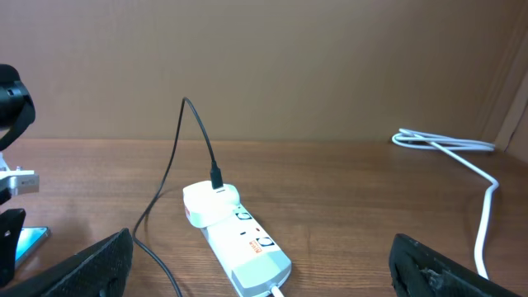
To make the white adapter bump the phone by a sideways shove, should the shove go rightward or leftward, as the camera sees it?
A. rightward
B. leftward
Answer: B.
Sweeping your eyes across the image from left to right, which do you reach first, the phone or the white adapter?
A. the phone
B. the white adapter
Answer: A.
